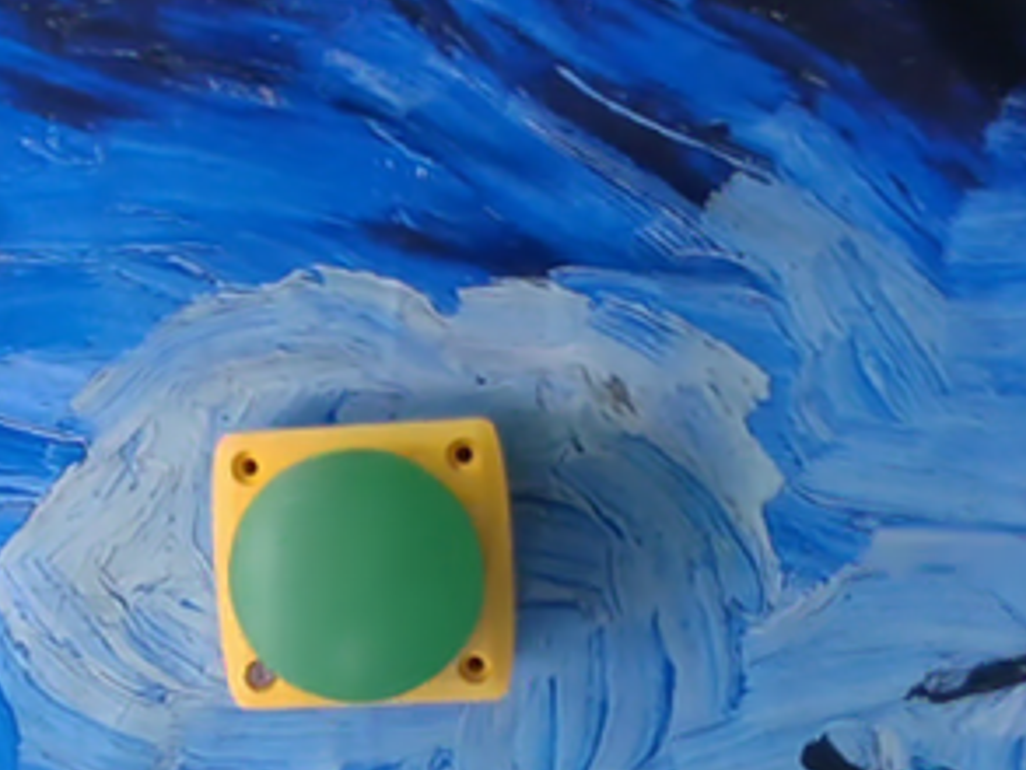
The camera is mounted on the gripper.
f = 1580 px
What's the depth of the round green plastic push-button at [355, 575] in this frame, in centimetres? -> 36 centimetres
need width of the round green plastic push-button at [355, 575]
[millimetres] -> 58 millimetres
